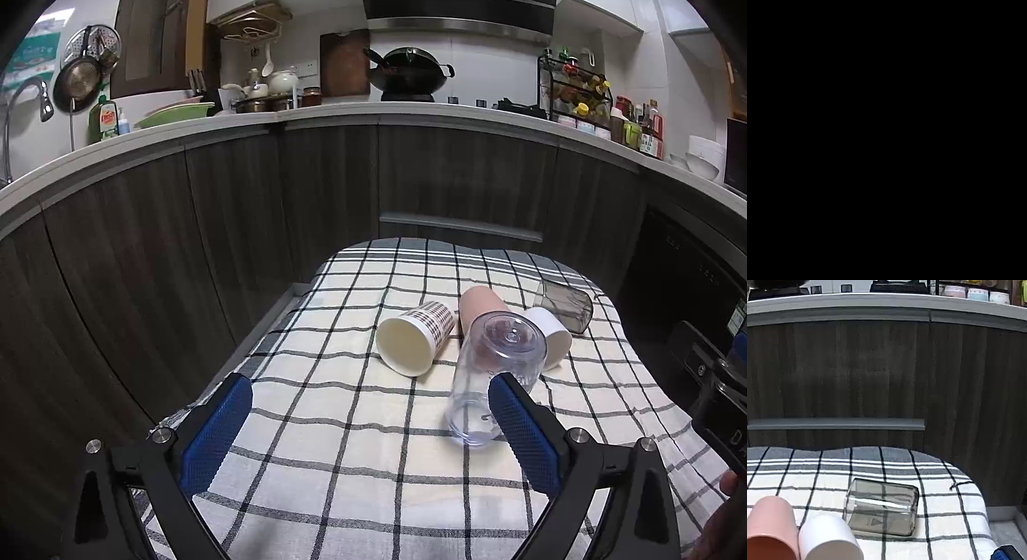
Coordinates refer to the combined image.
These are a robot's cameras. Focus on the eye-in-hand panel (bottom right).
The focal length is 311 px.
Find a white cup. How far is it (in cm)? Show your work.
Position in the image: (831, 551)
Edge pixels: (800, 552), (860, 546)
Apparent span = sqrt((860 - 800)**2 + (552 - 546)**2) = 60 px
True span ~ 6.4 cm
Distance from the camera = focal length * true span / apparent span = 311 * 6.4 / 60 = 33.2 cm
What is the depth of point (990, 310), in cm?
78.6
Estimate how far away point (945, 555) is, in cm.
37.5
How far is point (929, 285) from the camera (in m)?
1.216
